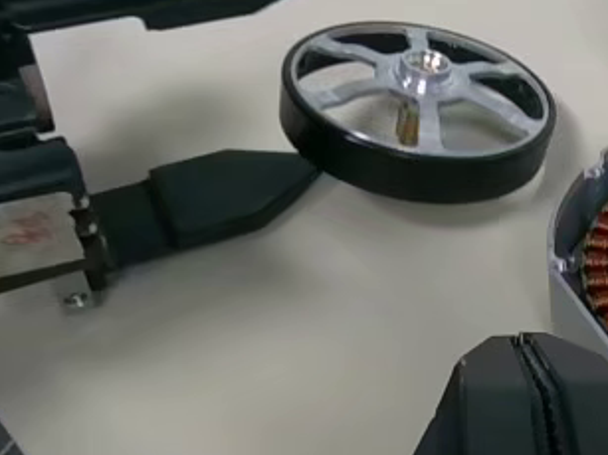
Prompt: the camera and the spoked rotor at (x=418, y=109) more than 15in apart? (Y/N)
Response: N

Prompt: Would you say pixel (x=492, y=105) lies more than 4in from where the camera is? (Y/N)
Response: Y

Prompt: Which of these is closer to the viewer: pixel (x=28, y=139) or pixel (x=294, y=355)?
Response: Pixel (x=28, y=139)

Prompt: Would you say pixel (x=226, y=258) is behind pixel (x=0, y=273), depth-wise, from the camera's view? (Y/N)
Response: Y

